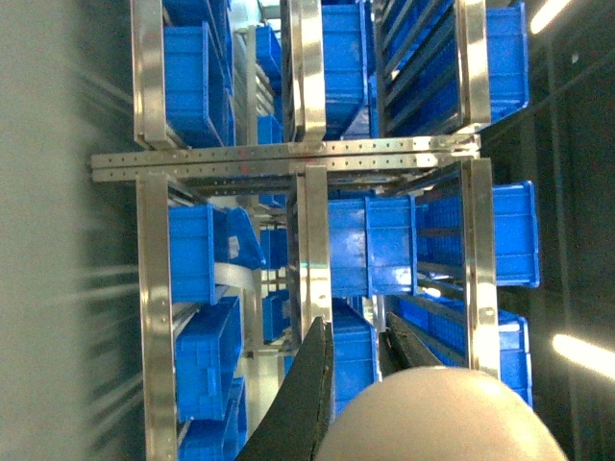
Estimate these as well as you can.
* **rounded cream handle (x, y):** 443,423
